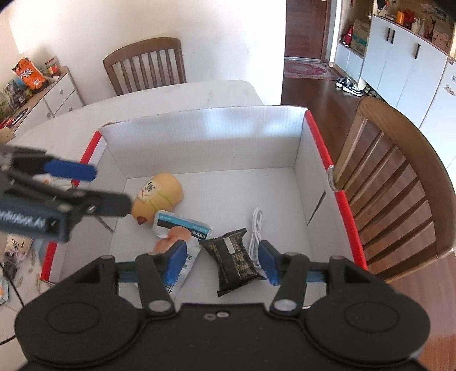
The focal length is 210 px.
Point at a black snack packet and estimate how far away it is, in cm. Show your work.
Location: (235, 258)
Endpoints: (222, 235), (241, 286)
Apparent size = √((241 − 222)² + (286 − 235)²) = 54 px
Actual size ≈ 5.8 cm
Depth = focal length × actual size ÷ apparent size = 210 × 5.8 ÷ 54 = 22.6 cm
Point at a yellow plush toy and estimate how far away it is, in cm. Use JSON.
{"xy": [158, 195], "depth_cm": 25.1}
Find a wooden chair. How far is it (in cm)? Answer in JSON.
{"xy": [399, 171], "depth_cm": 40.2}
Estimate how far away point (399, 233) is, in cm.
86.8
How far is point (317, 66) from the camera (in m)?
2.17
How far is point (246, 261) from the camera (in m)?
0.21
